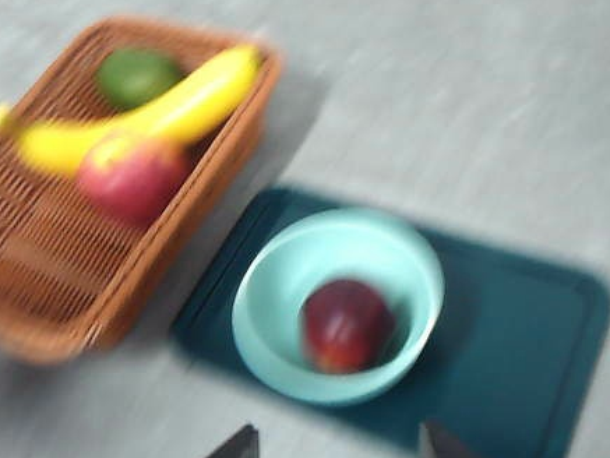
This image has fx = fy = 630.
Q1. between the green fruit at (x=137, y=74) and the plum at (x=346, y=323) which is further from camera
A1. the green fruit

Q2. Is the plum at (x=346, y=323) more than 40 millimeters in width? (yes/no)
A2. yes

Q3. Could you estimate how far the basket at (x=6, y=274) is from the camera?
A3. about 484 millimeters

